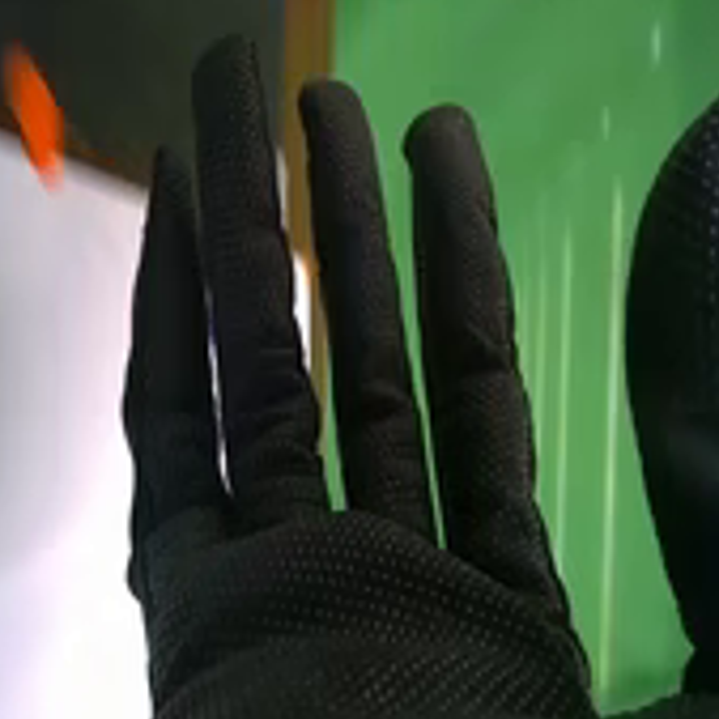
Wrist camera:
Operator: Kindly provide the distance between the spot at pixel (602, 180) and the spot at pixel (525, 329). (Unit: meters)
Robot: 0.278 meters.
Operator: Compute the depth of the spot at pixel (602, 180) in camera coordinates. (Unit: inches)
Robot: 48.7 inches.
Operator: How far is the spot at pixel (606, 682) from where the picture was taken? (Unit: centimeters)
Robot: 125.7 centimeters.
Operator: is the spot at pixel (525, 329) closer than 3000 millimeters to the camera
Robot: Yes.
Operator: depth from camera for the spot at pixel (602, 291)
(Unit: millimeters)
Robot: 1255 millimeters.
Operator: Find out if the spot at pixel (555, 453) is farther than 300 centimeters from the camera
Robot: No.
